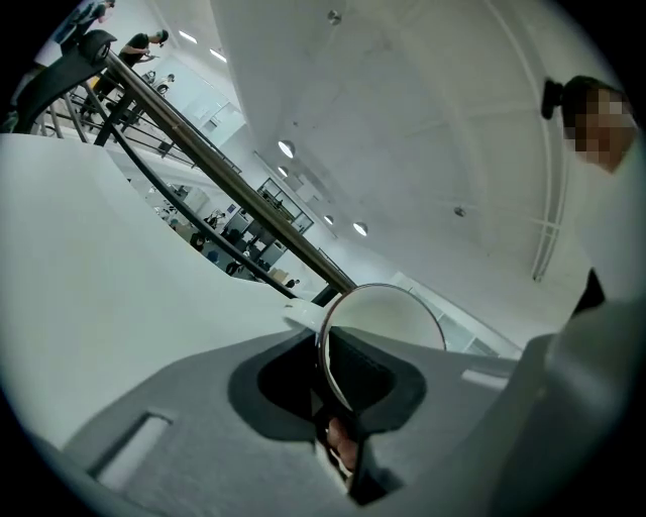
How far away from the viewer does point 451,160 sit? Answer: 190.4 cm
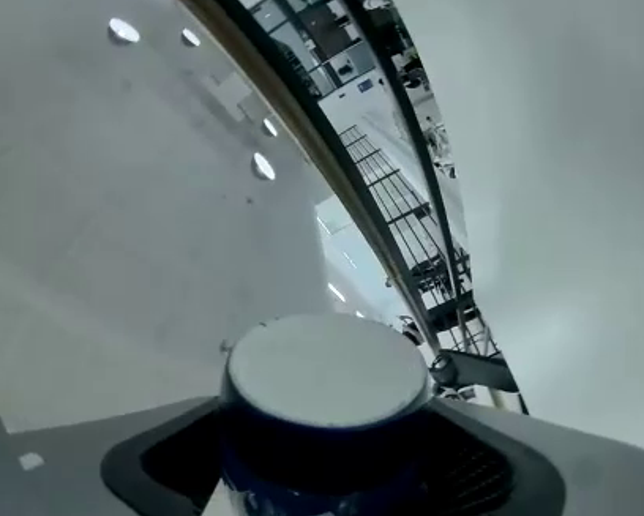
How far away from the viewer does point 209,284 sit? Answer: 320.3 cm
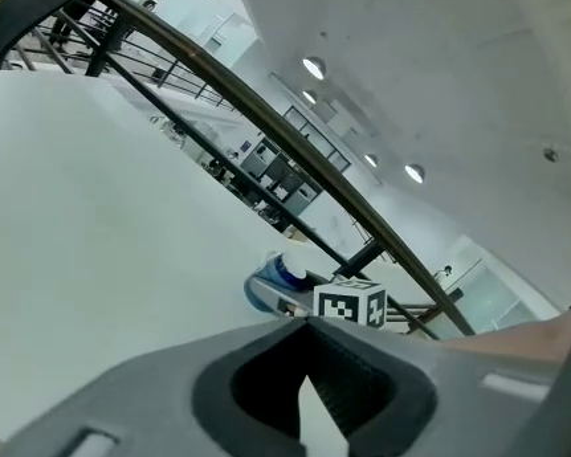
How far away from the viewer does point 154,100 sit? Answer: 59.6 cm
